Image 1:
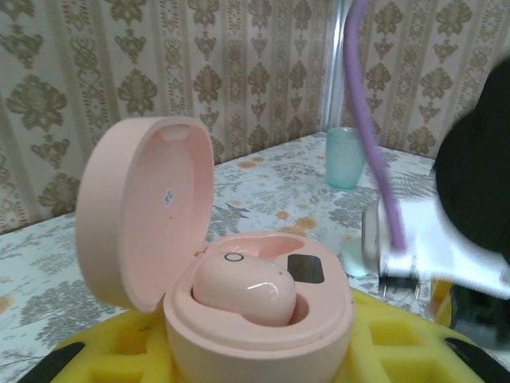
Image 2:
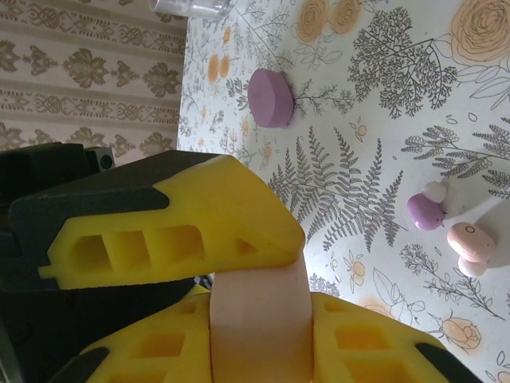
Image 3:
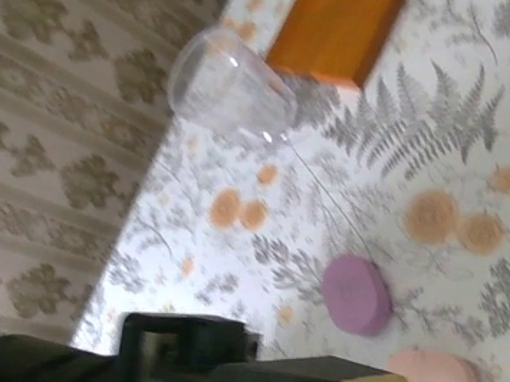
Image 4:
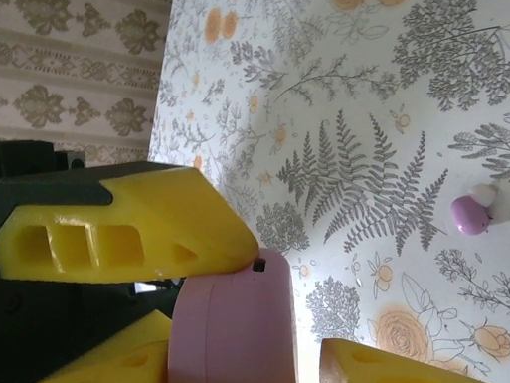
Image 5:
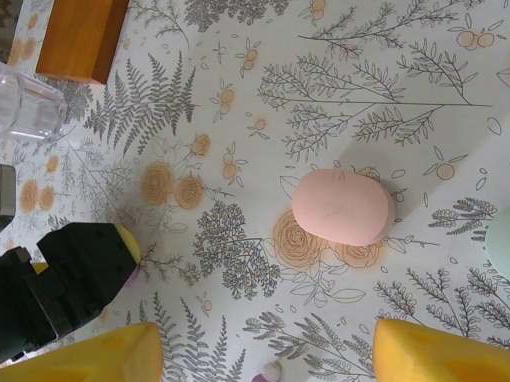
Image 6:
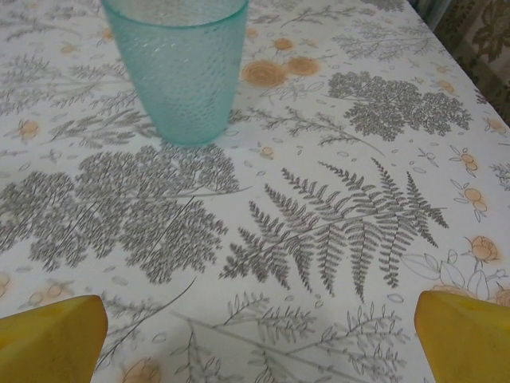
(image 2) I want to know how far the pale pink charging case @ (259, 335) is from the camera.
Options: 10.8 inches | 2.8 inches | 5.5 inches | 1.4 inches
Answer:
2.8 inches
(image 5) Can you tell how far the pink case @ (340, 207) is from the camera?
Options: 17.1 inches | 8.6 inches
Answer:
8.6 inches
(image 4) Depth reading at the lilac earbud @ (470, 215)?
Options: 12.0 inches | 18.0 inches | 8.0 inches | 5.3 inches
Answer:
8.0 inches
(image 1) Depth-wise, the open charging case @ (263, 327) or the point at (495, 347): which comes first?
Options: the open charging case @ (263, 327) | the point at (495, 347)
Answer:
the open charging case @ (263, 327)
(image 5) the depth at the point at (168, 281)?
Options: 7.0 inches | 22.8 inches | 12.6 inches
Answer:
12.6 inches
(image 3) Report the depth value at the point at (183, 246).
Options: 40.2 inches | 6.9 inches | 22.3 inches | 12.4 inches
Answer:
22.3 inches
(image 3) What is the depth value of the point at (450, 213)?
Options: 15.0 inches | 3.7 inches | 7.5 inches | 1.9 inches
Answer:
15.0 inches
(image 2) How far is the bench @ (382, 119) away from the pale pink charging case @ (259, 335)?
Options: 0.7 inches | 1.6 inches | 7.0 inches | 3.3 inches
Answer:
7.0 inches
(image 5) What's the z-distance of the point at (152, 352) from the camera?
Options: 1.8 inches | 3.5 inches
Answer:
3.5 inches
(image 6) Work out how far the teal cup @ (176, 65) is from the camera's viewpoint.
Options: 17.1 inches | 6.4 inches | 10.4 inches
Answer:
6.4 inches
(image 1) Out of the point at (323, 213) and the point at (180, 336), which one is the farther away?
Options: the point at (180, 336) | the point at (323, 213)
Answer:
the point at (323, 213)
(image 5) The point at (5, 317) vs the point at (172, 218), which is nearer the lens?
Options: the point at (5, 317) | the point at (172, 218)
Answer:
the point at (5, 317)
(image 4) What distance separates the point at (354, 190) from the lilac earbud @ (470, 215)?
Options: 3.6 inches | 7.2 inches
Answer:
3.6 inches
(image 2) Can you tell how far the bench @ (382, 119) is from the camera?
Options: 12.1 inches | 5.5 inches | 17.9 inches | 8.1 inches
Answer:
8.1 inches
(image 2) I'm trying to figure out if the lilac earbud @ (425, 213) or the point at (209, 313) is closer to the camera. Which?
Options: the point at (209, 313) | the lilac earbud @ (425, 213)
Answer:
the point at (209, 313)
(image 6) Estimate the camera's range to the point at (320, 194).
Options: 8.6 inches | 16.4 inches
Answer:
8.6 inches
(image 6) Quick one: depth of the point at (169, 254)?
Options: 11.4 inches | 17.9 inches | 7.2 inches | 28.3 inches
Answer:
7.2 inches
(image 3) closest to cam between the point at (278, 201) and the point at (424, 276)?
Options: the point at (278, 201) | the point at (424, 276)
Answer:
the point at (424, 276)
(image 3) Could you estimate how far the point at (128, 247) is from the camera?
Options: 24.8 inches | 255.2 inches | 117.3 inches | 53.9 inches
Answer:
24.8 inches
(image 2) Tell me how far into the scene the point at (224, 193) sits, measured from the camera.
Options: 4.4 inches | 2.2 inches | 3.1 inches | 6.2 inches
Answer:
3.1 inches
